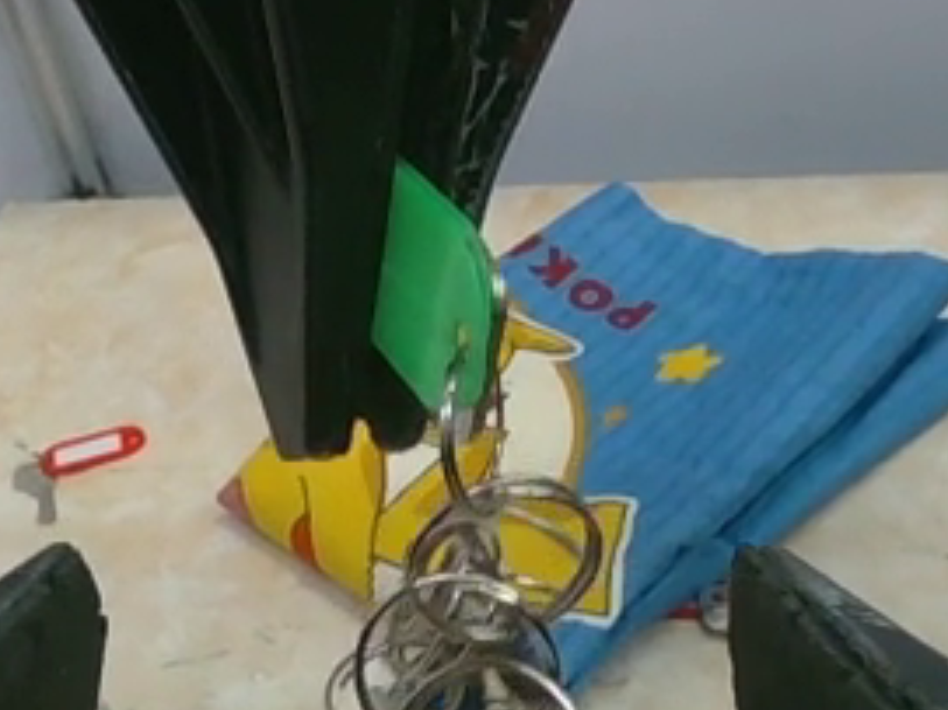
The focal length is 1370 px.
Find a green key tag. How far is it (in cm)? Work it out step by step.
Location: (439, 309)
Opposite edges: (425, 402), (453, 204)
Apparent size = √((453 - 425)² + (402 - 204)²) = 200 px
True size ≈ 2.2 cm
Distance = focal length × true size / apparent size = 1370 × 2.2 / 200 = 15.1 cm
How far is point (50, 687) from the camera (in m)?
0.13
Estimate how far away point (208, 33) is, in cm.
15.1
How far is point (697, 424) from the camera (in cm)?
48.7
